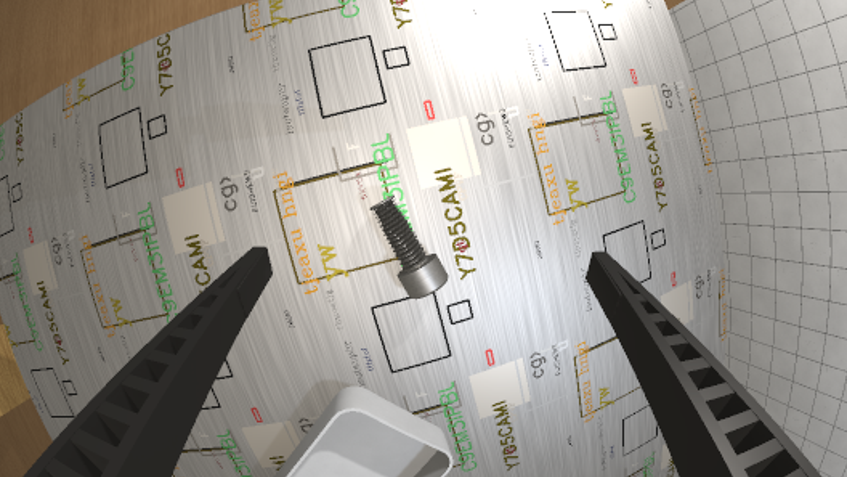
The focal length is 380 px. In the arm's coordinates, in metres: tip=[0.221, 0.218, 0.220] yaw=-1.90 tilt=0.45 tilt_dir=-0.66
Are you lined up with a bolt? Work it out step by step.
Bolt: at (411, 254)
Going straight down, the gripper lands at: (396, 230)
Gap right in the picture ≈ 0.010 m
Gap up in the picture ≈ -0.016 m
Picture right, in the arm's axes = (cos(yaw), sin(yaw)) = (cos(-1.90), sin(-1.90)) = (-0.323, -0.946)
Picture up, in the arm's axes = (-sin(yaw), cos(yaw)) = (0.946, -0.323)
Move = gap right × picture right + gap up × picture up = 0.010 × (-0.323, -0.946) + (-0.016) × (0.946, -0.323) = (-0.018, -0.004) m
New position = tip + move = (0.221, 0.218) + (-0.018, -0.004) = (0.203, 0.214) m
Length of the move = √((-0.018)² + (-0.004)²) = 0.018 m
Lined up (within 0.02 m)? 0.018 < 0.02, so yes
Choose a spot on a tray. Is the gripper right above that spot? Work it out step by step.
Tray: at (353, 476)
Going straight down, the gripper lands at: (396, 230)
Gap right in the picture ≈ -0.038 m
Gap up in the picture ≈ -0.216 m
Picture right, in the arm's axes = (cos(yaw), sin(yaw)) = (cos(-1.90), sin(-1.90)) = (-0.323, -0.946)
Picture up, in the arm's axes = (-sin(yaw), cos(yaw)) = (0.946, -0.323)
Move = gap right × picture right + gap up × picture up = -0.038 × (-0.323, -0.946) + (-0.216) × (0.946, -0.323) = (-0.192, 0.106) m
New position = tip + move = (0.221, 0.218) + (-0.192, 0.106) = (0.029, 0.324) m
Length of the move = √((-0.192)² + 0.106²) = 0.219 m
Lined up (within 0.02 m)? 0.219 ≥ 0.02, so no
